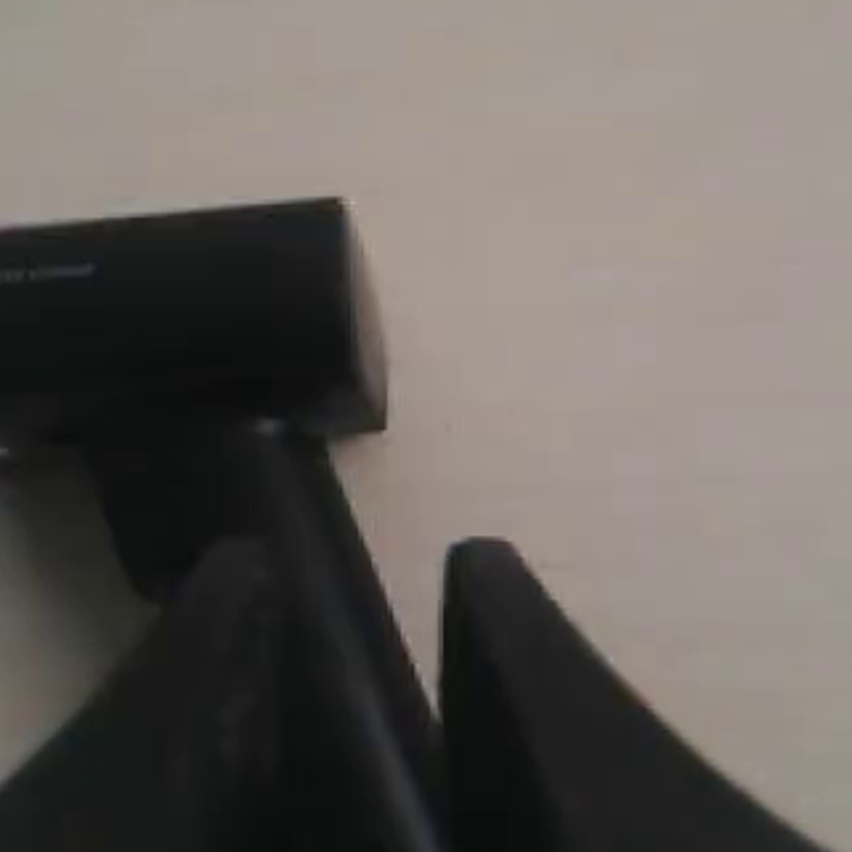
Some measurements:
the barcode scanner offset left or right of the fingertips: 3.7 centimetres left
jaw tips to the barcode scanner forward along the approach axis: 9.9 centimetres
